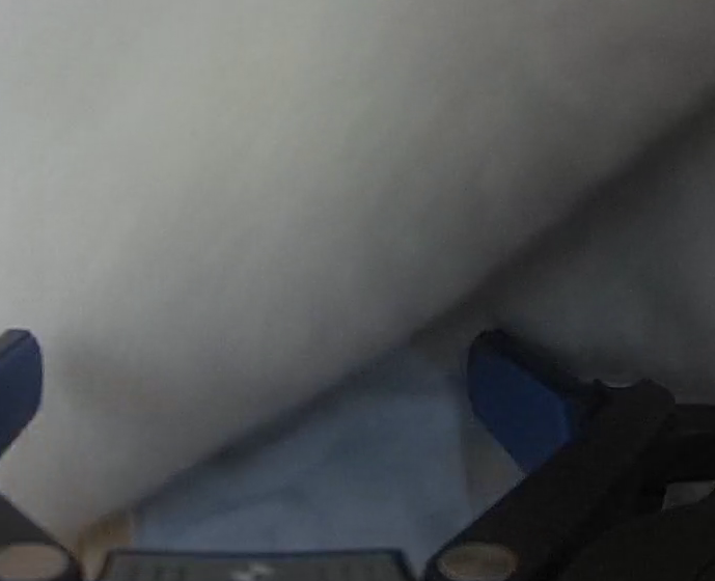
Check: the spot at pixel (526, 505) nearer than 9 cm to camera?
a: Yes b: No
a

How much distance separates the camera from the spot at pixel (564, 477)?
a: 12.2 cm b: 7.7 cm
b

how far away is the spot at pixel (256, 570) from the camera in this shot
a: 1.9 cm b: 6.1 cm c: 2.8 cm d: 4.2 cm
b

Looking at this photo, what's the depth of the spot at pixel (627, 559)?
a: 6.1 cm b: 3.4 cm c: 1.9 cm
a

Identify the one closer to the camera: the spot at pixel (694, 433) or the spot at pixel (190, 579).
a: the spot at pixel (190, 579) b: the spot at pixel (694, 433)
a

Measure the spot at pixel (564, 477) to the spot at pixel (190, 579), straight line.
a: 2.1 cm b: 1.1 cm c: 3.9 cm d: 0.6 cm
c

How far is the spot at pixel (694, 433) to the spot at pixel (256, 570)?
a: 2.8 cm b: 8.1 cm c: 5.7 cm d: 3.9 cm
c

